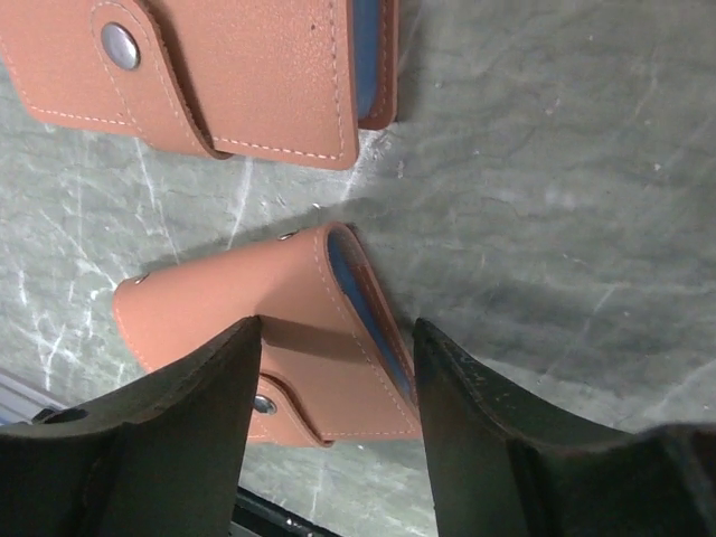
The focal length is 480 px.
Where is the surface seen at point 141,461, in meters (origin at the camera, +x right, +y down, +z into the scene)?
(-0.031, 0.027, 0.067)

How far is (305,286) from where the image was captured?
0.132 metres

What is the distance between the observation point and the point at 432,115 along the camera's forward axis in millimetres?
116

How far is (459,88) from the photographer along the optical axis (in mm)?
110

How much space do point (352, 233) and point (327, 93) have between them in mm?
49

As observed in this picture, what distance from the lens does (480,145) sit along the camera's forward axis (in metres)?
0.115

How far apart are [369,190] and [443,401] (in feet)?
0.198

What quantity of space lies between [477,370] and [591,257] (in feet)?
0.145

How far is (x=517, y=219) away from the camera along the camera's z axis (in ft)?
0.396

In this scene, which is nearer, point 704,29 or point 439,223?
point 704,29

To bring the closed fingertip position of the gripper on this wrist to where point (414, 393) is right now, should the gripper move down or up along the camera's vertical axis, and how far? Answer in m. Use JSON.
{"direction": "down", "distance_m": 0.020}

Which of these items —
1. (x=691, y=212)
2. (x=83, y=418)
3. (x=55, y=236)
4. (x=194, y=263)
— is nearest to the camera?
(x=83, y=418)

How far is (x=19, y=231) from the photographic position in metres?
0.217

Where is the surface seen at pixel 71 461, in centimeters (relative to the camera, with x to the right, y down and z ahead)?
(-3.1, 2.1, 5.1)

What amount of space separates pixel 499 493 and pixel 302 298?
0.270 feet

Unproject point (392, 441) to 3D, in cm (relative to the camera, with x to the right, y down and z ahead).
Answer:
(1.3, 6.7, 18.8)

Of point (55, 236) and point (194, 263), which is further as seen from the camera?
point (55, 236)

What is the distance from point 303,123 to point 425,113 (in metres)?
0.030

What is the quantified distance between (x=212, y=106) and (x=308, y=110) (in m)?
0.025

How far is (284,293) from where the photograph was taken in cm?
13.7

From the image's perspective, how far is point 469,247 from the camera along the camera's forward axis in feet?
0.428

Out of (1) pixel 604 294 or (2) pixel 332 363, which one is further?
(2) pixel 332 363

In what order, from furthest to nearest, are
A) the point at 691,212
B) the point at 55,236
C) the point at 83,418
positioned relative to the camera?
the point at 55,236 → the point at 691,212 → the point at 83,418

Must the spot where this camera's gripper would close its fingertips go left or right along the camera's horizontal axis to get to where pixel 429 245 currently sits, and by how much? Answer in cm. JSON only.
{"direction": "right", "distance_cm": 2.6}

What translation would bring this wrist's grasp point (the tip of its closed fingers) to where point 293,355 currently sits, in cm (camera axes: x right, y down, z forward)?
(-1.4, 0.9, 0.1)

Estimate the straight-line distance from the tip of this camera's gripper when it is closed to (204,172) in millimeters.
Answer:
65

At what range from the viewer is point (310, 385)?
0.156 m
